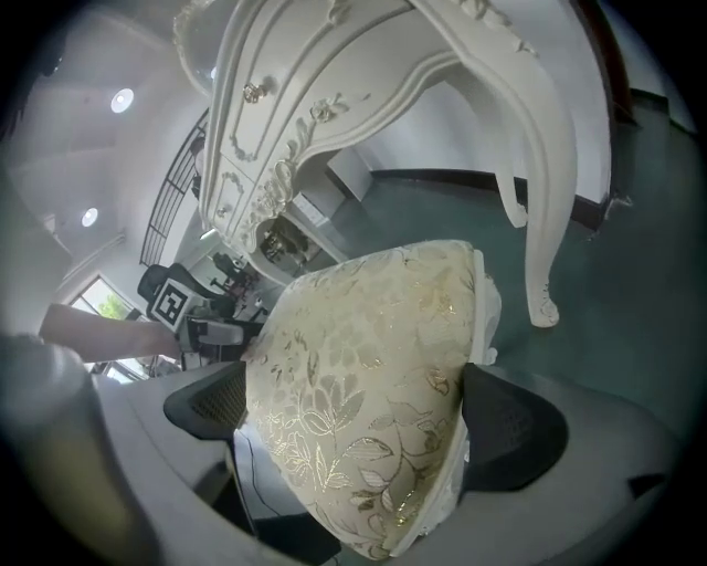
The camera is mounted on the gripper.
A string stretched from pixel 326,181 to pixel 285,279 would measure 79.5 inches.
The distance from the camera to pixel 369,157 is 66.3 inches.
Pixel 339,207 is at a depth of 88.3 inches.
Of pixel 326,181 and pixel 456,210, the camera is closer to pixel 456,210.
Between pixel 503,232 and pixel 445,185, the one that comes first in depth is pixel 503,232.
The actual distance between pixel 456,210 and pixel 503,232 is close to 11.8 inches.
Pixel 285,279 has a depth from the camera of 31.2 inches.
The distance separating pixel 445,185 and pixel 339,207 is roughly 62.8 inches.
